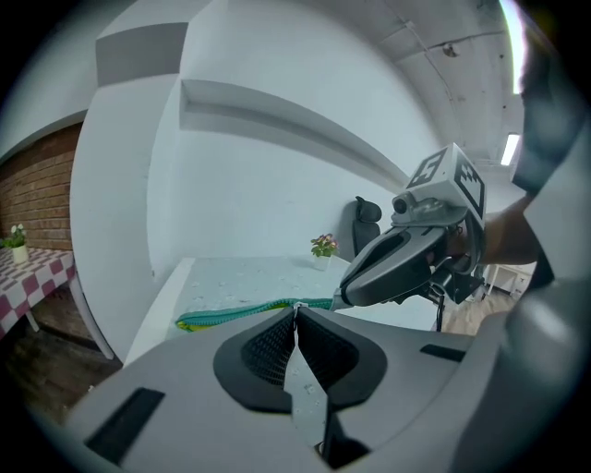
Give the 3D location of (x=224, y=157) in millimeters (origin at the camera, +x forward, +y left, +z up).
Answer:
(540, 315, 359)

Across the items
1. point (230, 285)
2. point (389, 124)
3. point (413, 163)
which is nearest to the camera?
point (230, 285)

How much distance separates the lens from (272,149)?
627 millimetres

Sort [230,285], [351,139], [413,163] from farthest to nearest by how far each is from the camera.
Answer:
[413,163]
[351,139]
[230,285]

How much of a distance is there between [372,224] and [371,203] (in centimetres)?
15.8

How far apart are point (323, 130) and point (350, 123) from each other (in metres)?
0.160

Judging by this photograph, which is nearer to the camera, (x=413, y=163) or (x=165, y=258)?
(x=165, y=258)

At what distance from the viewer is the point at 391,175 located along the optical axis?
1123 millimetres

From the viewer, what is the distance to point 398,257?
3.82 inches

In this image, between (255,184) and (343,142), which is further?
(343,142)

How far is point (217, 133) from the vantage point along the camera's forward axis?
497 mm

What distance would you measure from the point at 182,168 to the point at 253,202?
35.8 cm

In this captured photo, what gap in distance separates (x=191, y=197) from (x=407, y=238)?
70.5 centimetres

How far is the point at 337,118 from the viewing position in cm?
58.5

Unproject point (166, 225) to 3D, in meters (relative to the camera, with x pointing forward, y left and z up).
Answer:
(0.463, 0.537, 0.047)

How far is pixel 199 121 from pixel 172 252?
1.991 ft

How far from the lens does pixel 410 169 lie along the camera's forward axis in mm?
1055

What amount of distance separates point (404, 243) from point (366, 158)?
1115 millimetres

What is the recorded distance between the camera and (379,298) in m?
0.098

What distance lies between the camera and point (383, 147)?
797mm

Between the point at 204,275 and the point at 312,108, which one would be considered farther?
the point at 312,108

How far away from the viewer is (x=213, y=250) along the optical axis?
0.598 m

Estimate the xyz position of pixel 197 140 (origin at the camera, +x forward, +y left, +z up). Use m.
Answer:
(0.465, 0.428, 0.423)
